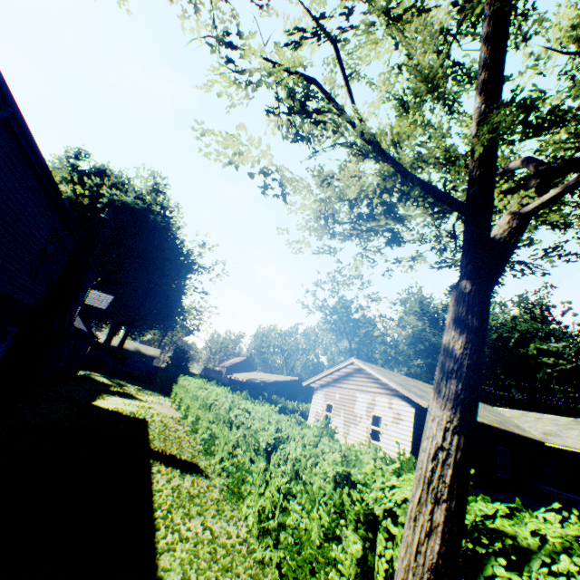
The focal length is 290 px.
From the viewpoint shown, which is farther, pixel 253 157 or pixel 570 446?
pixel 570 446

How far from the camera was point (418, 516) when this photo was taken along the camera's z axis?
9.73 feet

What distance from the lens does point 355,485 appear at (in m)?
5.12

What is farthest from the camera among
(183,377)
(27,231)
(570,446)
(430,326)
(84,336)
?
(430,326)

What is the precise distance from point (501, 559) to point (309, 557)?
120 inches

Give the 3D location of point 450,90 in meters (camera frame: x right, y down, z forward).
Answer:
(1.71, -2.12, 3.08)

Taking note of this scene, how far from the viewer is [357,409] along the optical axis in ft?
61.6

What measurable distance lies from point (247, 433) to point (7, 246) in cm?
880

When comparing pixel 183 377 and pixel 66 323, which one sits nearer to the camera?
pixel 66 323

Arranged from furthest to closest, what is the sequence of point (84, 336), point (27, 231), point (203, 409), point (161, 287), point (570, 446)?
1. point (161, 287)
2. point (84, 336)
3. point (570, 446)
4. point (203, 409)
5. point (27, 231)

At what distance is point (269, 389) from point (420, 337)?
4420cm

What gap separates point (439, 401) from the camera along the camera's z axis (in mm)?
3346

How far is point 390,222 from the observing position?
3375mm

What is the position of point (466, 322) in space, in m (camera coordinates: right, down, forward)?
(2.17, 0.40, 3.57)

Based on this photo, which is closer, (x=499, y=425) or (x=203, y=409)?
(x=203, y=409)

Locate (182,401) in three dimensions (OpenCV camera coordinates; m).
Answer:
(-7.42, 7.74, 20.05)

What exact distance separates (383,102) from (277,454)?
8.49 meters

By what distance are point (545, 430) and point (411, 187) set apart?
24.7m

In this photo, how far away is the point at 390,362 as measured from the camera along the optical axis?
77.0m

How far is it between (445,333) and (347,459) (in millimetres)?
3467

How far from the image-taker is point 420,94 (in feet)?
10.2

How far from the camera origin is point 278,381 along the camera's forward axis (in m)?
42.5

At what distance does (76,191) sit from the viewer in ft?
141
